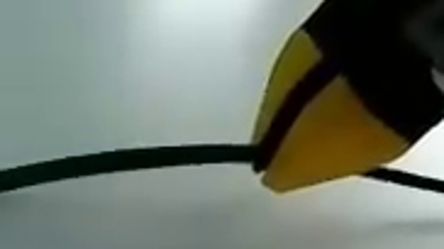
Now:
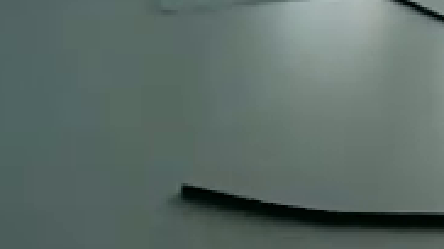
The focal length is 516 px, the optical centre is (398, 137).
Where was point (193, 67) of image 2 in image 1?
out of view
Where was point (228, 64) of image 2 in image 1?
out of view
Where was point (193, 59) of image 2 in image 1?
out of view
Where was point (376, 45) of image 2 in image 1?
out of view
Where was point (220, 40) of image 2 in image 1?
out of view
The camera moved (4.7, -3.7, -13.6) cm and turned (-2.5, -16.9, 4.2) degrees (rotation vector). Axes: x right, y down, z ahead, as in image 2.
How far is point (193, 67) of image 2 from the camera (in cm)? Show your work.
Same point in image 1: out of view, so can't triangulate
Depth by eye: about 45.1 cm
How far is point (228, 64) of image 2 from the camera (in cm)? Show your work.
Same point in image 1: out of view, so can't triangulate
Depth by eye: about 46.9 cm
